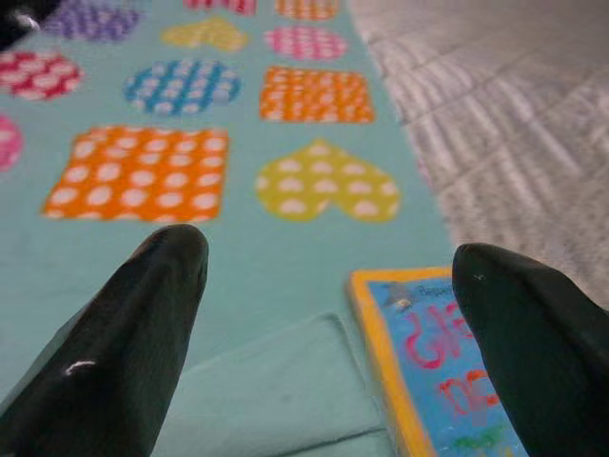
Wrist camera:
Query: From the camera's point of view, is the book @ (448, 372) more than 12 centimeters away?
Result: Yes
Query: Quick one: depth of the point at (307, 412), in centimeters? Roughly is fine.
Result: Around 20 centimeters.
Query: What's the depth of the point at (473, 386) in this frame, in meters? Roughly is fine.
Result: Roughly 0.22 meters from the viewpoint.
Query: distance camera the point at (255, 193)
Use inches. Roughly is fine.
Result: The point at (255, 193) sits about 13 inches away.
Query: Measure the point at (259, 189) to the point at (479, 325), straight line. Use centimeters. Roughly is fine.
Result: 27 centimeters
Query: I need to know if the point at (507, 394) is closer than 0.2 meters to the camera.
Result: Yes
